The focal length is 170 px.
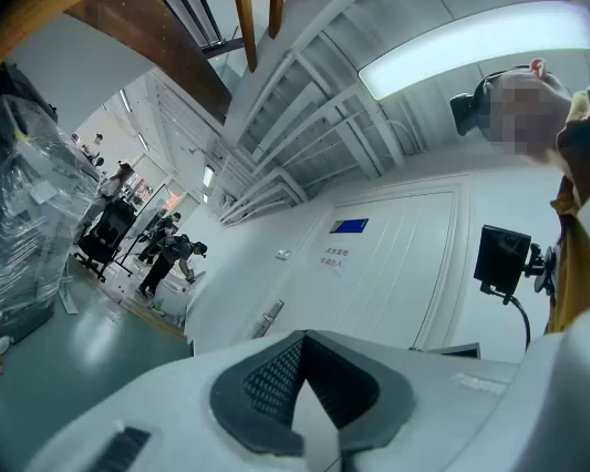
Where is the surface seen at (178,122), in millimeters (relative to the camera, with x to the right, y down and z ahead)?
(-2110, -2120, 2433)

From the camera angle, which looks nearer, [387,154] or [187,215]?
[387,154]

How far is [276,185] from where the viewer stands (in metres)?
2.125

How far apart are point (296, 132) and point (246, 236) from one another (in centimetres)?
203.3

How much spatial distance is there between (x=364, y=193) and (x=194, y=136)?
10.184 feet

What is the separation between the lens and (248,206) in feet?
10.540

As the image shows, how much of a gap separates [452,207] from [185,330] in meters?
3.249

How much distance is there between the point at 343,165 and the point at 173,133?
3.596 meters

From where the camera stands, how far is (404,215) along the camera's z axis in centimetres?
81.6

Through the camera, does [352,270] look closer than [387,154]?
Yes

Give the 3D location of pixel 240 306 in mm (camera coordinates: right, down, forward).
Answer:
(-492, 626, 1382)

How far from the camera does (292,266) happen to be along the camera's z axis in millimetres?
1241

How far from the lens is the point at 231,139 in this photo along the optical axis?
1.977 metres

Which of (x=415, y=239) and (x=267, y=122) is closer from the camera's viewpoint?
(x=415, y=239)

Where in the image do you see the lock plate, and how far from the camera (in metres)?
[268,319], 0.990 metres

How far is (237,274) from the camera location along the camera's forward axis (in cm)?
197.7

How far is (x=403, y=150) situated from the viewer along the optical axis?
115.8cm

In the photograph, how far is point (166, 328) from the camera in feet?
5.633
